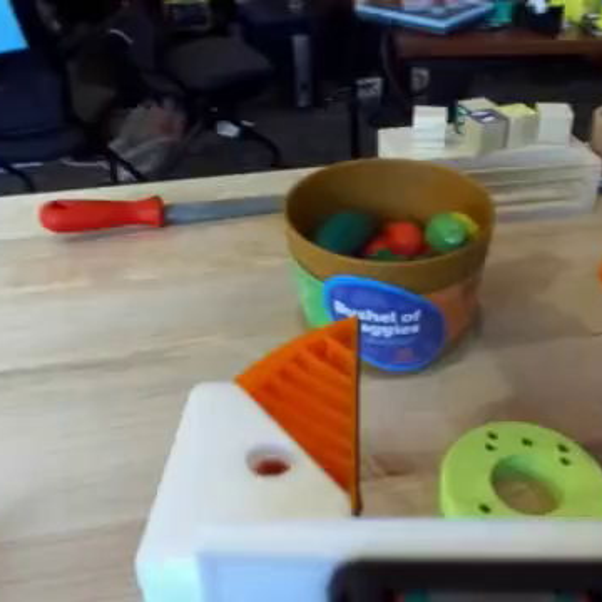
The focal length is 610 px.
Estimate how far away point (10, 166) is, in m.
1.897
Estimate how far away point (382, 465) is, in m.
0.351
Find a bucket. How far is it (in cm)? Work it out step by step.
Position in the image: (392, 321)
Endpoints: (293, 265), (482, 265)
Size in the image = 482 - 293 = 189 px
True size ~ 11.6 cm
Depth = focal length * true size / size in the image = 610 * 11.6 / 189 = 37.4 cm
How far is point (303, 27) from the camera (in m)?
3.014
